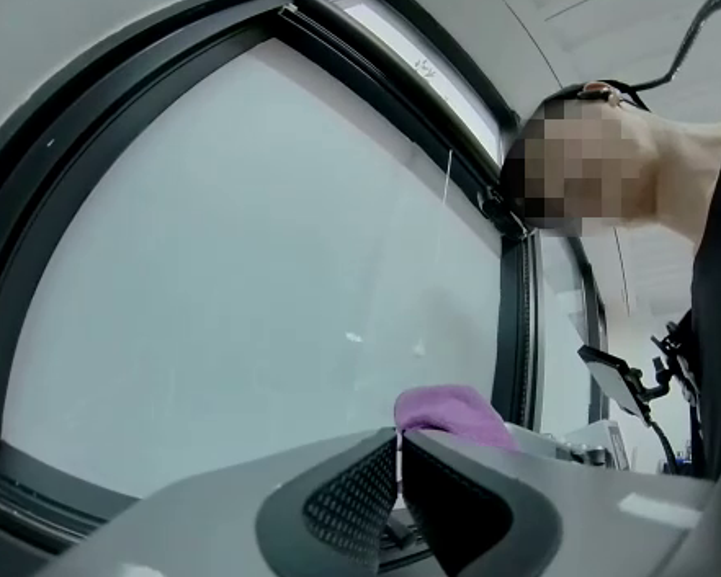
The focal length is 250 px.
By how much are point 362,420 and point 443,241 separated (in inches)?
16.79

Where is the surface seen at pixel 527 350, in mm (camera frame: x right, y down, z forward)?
(430, 157, 535)

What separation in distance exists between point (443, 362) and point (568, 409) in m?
1.214

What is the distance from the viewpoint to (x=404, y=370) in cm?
41.4

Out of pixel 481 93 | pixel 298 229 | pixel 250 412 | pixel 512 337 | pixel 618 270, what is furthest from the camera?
pixel 618 270

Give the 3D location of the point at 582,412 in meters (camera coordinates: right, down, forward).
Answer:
(1.601, 0.890, 1.219)

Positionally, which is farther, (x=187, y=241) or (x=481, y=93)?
(x=481, y=93)

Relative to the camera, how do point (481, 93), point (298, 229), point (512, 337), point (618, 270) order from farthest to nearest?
point (618, 270) > point (481, 93) > point (512, 337) > point (298, 229)

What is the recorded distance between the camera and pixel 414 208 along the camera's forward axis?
1.711 feet

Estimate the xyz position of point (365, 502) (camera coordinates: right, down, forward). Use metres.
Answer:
(-0.001, 0.079, 0.072)

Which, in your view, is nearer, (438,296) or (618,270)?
(438,296)

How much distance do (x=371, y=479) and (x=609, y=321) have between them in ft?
11.421

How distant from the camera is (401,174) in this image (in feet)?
1.714

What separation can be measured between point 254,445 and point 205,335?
143 millimetres

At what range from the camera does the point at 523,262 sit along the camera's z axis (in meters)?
0.646

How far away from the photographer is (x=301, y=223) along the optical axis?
372 mm

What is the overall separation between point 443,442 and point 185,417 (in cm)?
28.4

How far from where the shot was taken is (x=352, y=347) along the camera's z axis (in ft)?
1.215

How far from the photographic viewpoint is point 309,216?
1.253 feet

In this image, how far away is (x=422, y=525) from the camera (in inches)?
2.88

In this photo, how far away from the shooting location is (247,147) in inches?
13.64

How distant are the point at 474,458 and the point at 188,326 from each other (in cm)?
30.5
